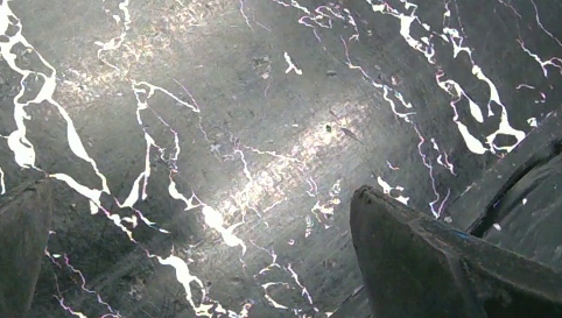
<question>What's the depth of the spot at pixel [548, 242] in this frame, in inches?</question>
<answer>14.3 inches</answer>
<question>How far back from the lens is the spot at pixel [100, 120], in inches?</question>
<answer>10.5 inches</answer>
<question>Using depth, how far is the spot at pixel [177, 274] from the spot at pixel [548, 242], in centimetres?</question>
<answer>24.7 centimetres</answer>
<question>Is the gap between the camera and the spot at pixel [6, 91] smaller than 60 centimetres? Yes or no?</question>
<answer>yes</answer>
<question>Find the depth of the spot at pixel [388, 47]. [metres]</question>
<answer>0.324 metres</answer>
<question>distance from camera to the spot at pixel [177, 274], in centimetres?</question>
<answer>28.1 centimetres</answer>
